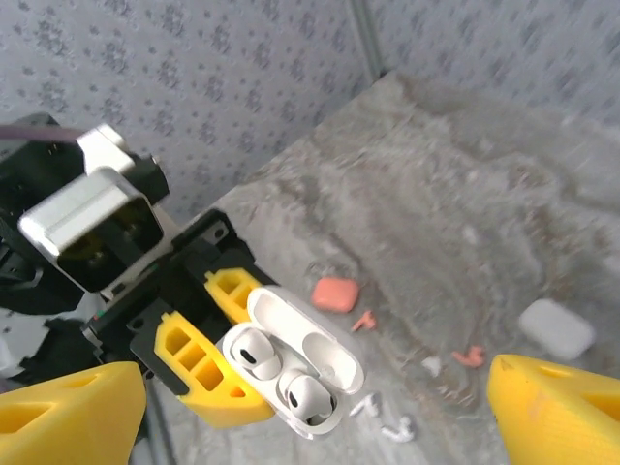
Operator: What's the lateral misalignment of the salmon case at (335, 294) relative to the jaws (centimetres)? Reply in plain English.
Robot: The off-center distance of the salmon case at (335, 294) from the gripper centerline is 2.8cm right.
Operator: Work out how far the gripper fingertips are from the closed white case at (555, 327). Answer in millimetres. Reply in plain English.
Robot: The closed white case at (555, 327) sits 358mm from the gripper's fingertips.
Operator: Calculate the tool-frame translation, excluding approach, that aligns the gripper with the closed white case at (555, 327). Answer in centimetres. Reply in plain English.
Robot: To line the gripper up with the closed white case at (555, 327) in its own frame, it should move 23.2cm right and 16.8cm down.
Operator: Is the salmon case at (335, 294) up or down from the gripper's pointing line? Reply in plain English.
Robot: In the end effector's frame, the vertical direction toward the salmon case at (335, 294) is down.
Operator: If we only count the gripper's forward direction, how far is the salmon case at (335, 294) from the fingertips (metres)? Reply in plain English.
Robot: The salmon case at (335, 294) lies ahead of the gripper tips, along the gripper axis, by 0.331m.
